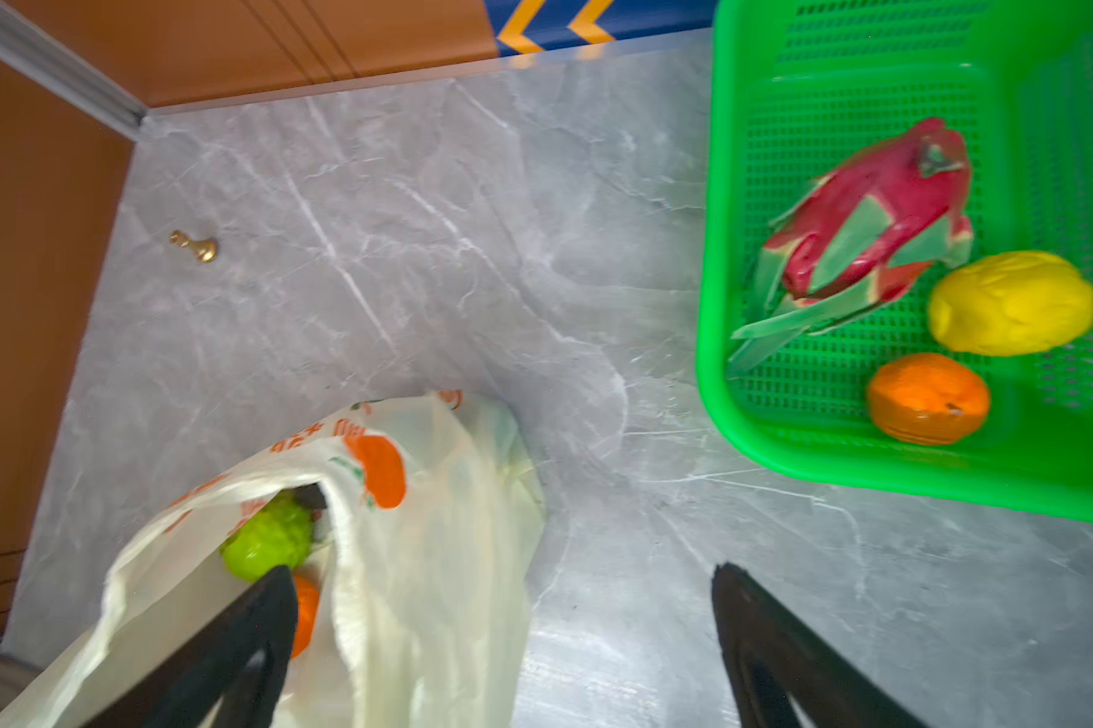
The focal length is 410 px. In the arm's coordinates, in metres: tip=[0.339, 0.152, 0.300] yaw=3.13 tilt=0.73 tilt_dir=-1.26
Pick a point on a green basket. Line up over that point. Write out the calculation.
Green basket: at (711, 353)
Where the gripper would land: (593, 483)
Error right in the picture ~ 0.088 m
Error up in the picture ~ 0.087 m
Picture right, in the arm's axes = (cos(yaw), sin(yaw)) = (cos(3.13), sin(3.13)) = (-1.000, 0.012)
Picture up, in the arm's axes = (-sin(yaw), cos(yaw)) = (-0.012, -1.000)
Move = error right * picture right + error up * picture up = 0.088 * (-1.000, 0.012) + 0.087 * (-0.012, -1.000) = (-0.089, -0.086) m
New position = tip + move = (0.339, 0.152) + (-0.089, -0.086) = (0.250, 0.066) m
Distance to move = sqrt((-0.089)**2 + (-0.086)**2) = 0.124 m
Lined up to begin with (within 0.02 m)? 0.124 >= 0.02, so no
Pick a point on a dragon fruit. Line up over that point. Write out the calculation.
Dragon fruit: at (872, 232)
Where the gripper would land: (593, 483)
Error right in the picture ~ 0.187 m
Error up in the picture ~ 0.153 m
Picture right, in the arm's axes = (cos(yaw), sin(yaw)) = (cos(3.13), sin(3.13)) = (-1.000, 0.012)
Picture up, in the arm's axes = (-sin(yaw), cos(yaw)) = (-0.012, -1.000)
Move = error right * picture right + error up * picture up = 0.187 * (-1.000, 0.012) + 0.153 * (-0.012, -1.000) = (-0.189, -0.151) m
New position = tip + move = (0.339, 0.152) + (-0.189, -0.151) = (0.150, 0.001) m
Distance to move = sqrt((-0.189)**2 + (-0.151)**2) = 0.242 m
Lined up to begin with (within 0.02 m)? 0.242 >= 0.02, so no
